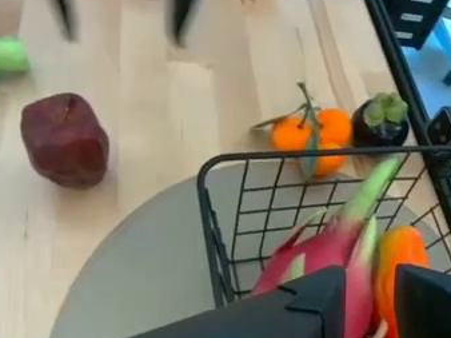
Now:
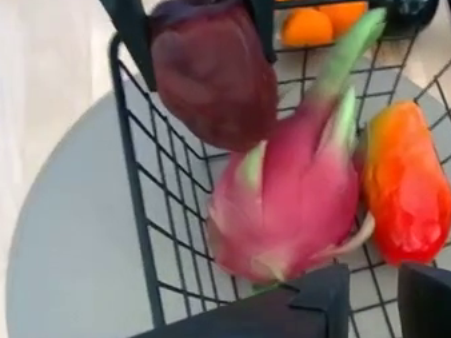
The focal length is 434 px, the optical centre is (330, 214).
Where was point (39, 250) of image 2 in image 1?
[62, 334]
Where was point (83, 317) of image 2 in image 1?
out of view
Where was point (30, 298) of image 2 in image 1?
out of view
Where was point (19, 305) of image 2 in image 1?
out of view
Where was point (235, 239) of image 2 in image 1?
hidden
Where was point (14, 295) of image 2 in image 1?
out of view
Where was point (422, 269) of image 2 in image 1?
on the gripper
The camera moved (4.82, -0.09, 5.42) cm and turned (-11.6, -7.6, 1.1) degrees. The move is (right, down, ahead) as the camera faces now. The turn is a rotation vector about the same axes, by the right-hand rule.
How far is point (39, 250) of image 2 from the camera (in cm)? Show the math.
Same point in image 1: (62, 334)
Lens distortion: small
Without the rotation = (62, 334) rotated by (11.6, 7.6, -1.1) degrees = (145, 242)
Disparity in x = 145 - 39 = 106 px
Pixels from centre = 145 - 330 = -185 px
Depth = (focal length * move right - pixels from centre * move ahead) / disparity = (434 * 4.82 - (-185) * 5.42) / 106 = (2091.88 - (-1002.7)) / 106 = 3094.58 / 106 = 29.2 cm
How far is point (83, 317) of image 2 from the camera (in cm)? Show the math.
Same point in image 1: out of view, so can't triangulate
Depth ~ 28.2 cm
